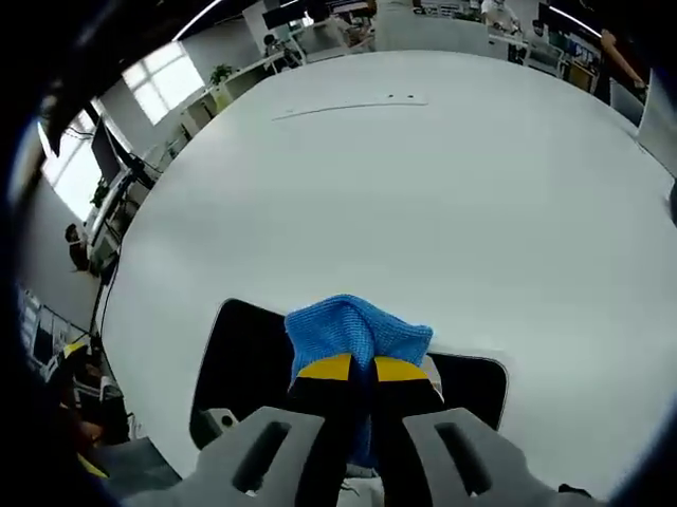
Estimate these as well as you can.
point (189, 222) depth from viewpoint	9.9 inches
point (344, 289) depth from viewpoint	6.2 inches
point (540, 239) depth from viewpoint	5.4 inches
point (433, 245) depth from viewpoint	6.2 inches
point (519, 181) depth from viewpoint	6.6 inches
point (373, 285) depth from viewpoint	6.0 inches
